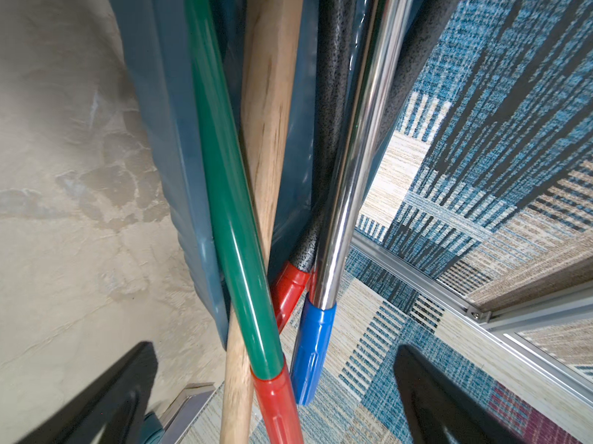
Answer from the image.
Q: Relative to the gripper, is the green shaft on the left? Return a boolean.
A: true
